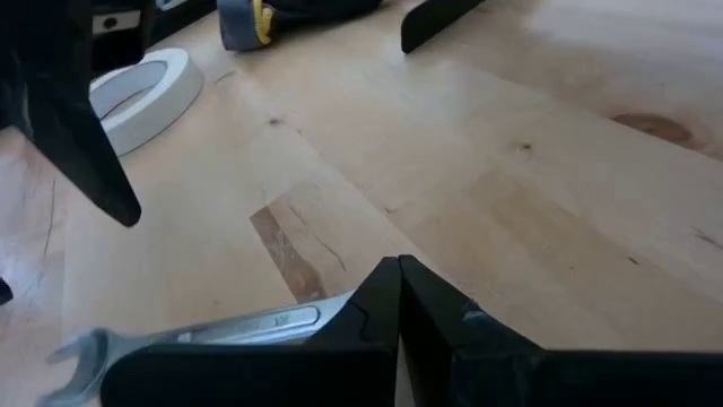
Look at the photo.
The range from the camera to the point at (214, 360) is 0.034 m.
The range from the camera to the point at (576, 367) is 0.034 m.
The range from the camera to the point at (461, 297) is 0.076 m.
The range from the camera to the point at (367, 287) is 0.081 m.
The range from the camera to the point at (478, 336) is 0.060 m.
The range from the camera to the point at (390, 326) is 0.064 m.
